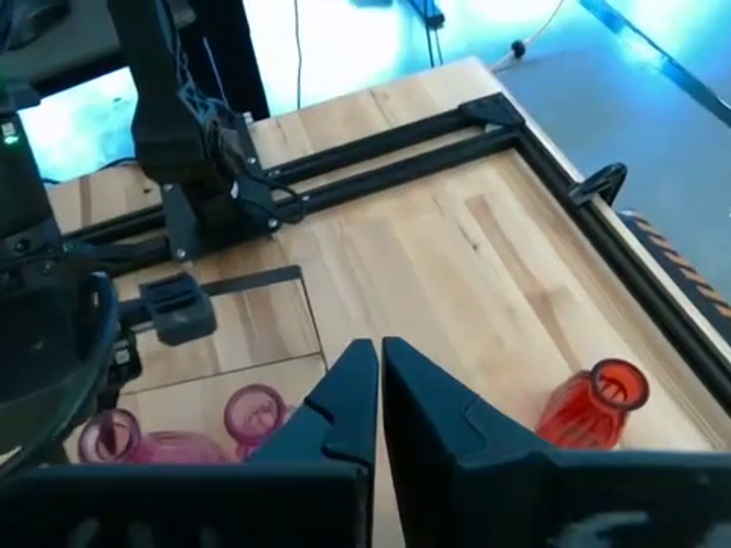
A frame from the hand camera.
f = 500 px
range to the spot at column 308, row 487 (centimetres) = 3
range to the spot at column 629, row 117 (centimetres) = 186
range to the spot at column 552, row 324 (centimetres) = 49
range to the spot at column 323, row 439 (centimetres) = 6
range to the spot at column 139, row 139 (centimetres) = 43
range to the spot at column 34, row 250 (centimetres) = 21
